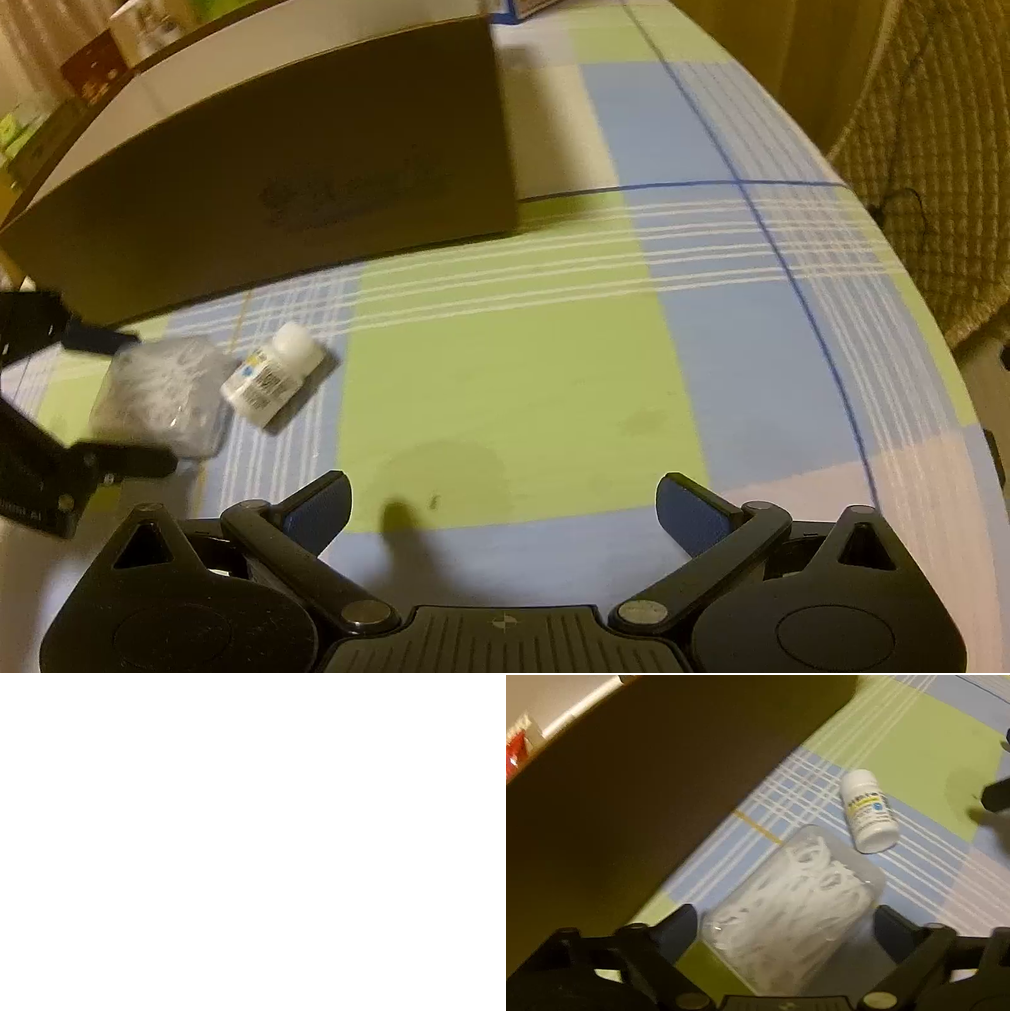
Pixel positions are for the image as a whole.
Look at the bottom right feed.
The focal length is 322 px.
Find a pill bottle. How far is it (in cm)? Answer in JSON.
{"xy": [868, 811], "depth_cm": 18.2}
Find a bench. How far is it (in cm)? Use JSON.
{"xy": [922, 738], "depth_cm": 25.2}
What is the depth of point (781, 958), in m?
0.139
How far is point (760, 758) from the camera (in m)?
0.208
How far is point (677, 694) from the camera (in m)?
0.118
